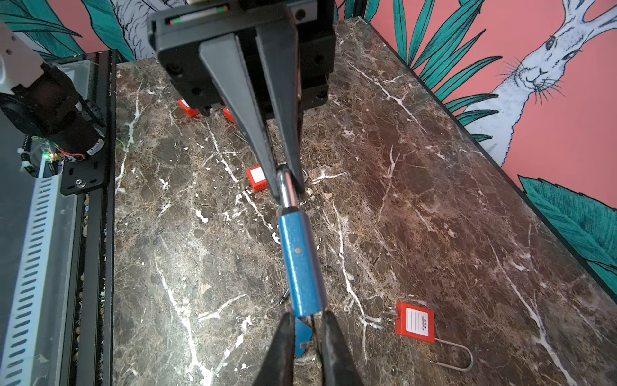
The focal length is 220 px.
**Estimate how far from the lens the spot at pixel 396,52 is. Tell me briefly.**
From where the picture was taken, the spot at pixel 396,52 is about 0.614 metres away.

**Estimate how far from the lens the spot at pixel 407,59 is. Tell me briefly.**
From where the picture was taken, the spot at pixel 407,59 is about 0.615 metres away.

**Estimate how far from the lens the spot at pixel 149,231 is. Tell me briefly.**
From where the picture was taken, the spot at pixel 149,231 is about 0.362 metres away.

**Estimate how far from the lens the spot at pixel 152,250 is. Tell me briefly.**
From where the picture was taken, the spot at pixel 152,250 is about 0.348 metres away.

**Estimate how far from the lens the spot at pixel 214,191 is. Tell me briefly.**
From where the picture was taken, the spot at pixel 214,191 is about 0.399 metres away.

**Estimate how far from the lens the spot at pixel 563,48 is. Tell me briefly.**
From where the picture was taken, the spot at pixel 563,48 is about 0.340 metres away.

